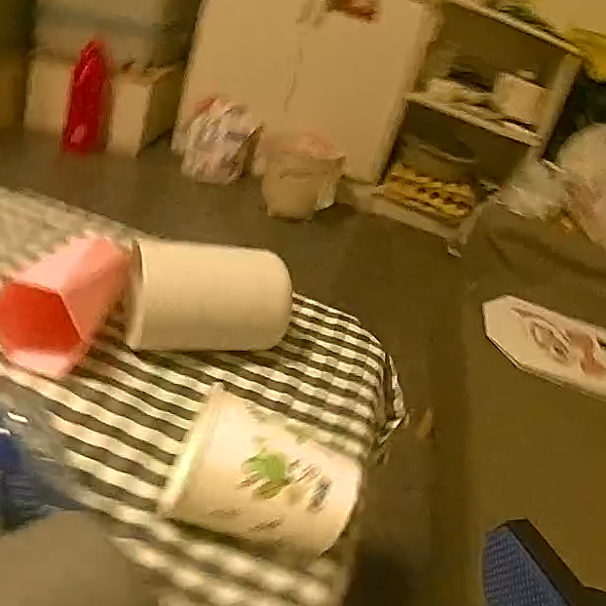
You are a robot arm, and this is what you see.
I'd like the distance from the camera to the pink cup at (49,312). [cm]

about 35.4 cm

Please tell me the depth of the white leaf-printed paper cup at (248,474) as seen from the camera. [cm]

about 26.5 cm

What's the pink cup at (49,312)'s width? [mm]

about 59 mm

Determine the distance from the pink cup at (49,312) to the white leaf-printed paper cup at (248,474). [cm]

about 16.8 cm

